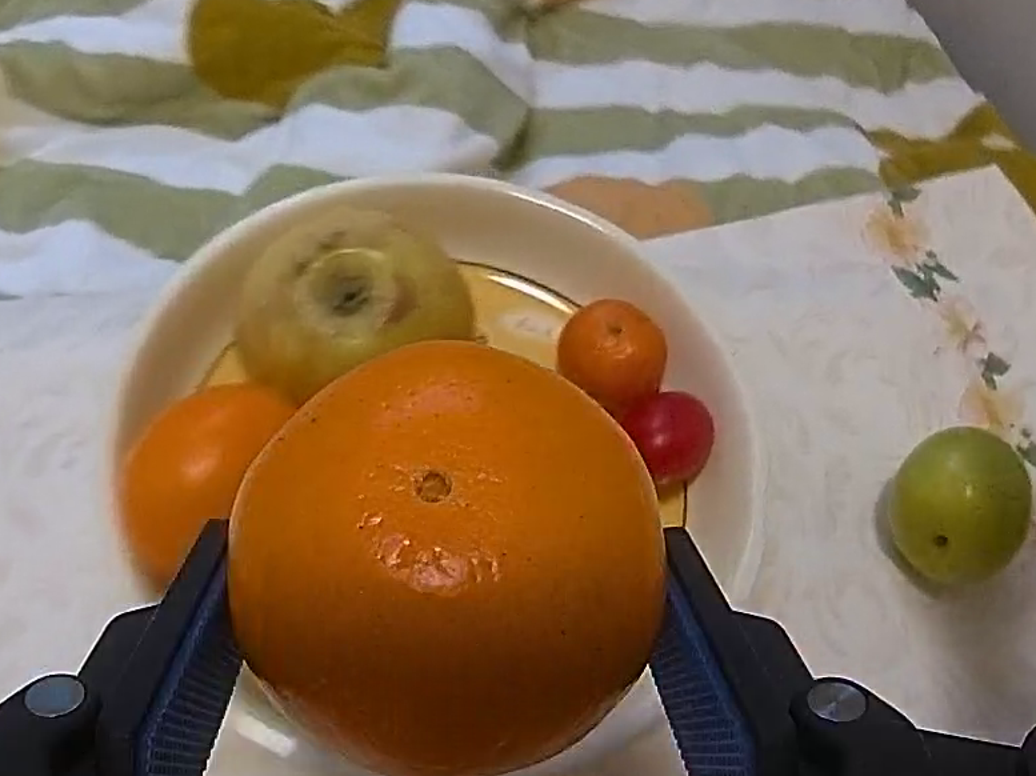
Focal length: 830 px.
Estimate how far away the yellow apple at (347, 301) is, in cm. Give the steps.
Physical size ≈ 7.0 cm
Opposite edges: (229, 347), (454, 261)
Size in the image = √((454 − 229)² + (347 − 261)²) = 241 px
Distance = focal length × physical size / size in the image = 830 × 7.0 / 241 = 24.1 cm
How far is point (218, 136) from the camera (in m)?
0.601
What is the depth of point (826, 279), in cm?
33.1
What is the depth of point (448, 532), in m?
0.085
